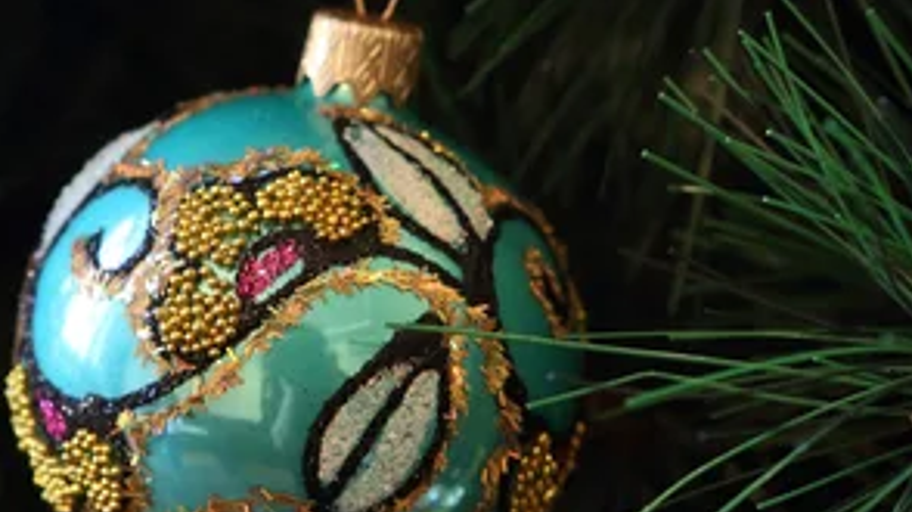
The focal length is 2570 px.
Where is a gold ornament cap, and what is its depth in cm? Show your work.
Pixel: (361, 57)
Endpoints: (305, 48), (417, 63)
Size in pixels = √((417 − 305)² + (63 − 48)²) = 113 px
Real size ≈ 1.6 cm
Depth = focal length × real size / size in pixels = 2570 × 1.6 / 113 = 36.4 cm
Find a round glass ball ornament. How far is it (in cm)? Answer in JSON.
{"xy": [299, 355], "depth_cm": 34.6}
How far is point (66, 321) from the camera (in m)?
0.360
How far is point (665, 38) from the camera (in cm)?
40.0
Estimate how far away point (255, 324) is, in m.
0.347
